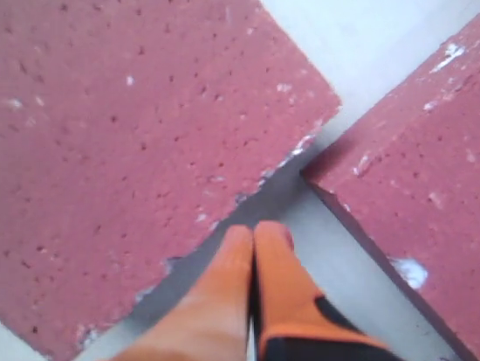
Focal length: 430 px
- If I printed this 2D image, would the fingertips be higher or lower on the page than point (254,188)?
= lower
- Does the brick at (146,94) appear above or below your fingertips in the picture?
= above
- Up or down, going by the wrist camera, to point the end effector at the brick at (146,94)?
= up
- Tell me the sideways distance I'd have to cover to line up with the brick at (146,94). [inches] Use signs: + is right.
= -1.2
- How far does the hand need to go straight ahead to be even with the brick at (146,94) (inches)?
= 0.8
